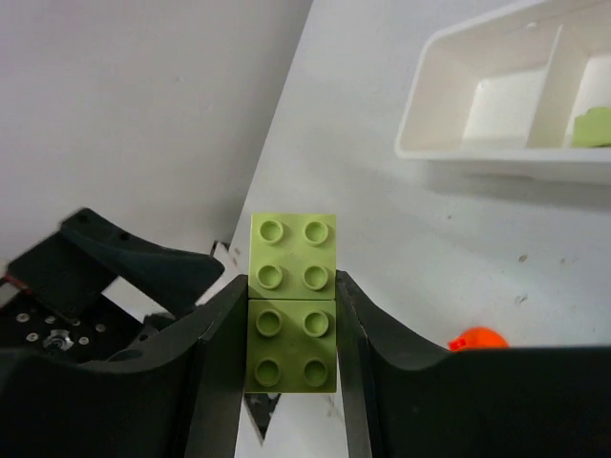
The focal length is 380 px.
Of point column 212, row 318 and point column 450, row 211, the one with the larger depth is point column 450, row 211.
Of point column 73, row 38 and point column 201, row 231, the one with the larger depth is point column 201, row 231.
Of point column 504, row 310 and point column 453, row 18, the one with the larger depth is point column 453, row 18.
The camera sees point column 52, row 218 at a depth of 64.2 cm.
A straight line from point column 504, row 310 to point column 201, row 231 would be 63.7 cm long.
